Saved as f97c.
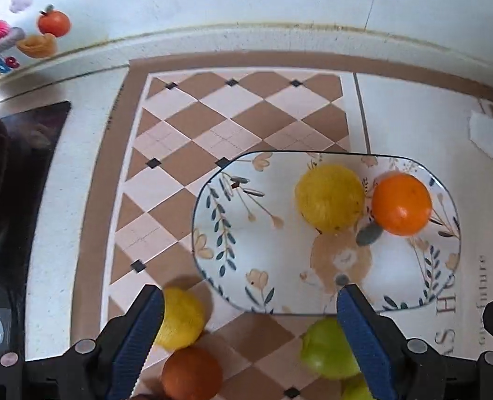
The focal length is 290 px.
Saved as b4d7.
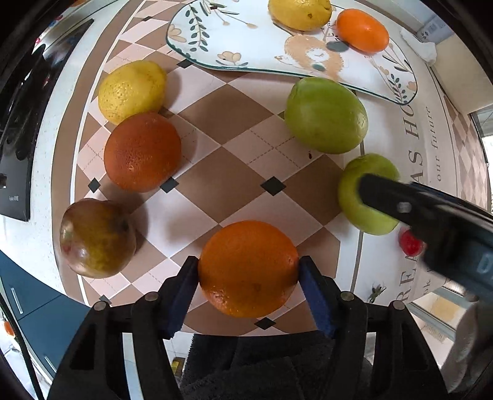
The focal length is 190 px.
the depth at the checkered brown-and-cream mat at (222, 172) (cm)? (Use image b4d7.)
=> 14.2 cm.
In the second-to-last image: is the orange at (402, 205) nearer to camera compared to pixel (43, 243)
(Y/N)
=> Y.
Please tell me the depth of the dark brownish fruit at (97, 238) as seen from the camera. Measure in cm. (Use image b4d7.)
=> 9.1 cm.
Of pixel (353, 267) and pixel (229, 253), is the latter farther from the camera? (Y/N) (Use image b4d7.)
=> N.
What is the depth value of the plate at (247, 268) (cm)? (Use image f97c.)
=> 27.1 cm.
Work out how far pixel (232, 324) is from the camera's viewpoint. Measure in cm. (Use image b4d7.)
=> 14.7 cm.
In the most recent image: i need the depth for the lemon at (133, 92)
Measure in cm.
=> 9.2 cm.
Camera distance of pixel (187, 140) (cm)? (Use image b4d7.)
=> 13.9 cm.
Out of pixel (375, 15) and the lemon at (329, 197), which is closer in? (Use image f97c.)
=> The lemon at (329, 197).
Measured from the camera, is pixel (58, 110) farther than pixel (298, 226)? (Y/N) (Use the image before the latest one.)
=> Y.
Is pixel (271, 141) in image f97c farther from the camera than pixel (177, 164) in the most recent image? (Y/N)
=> Y.
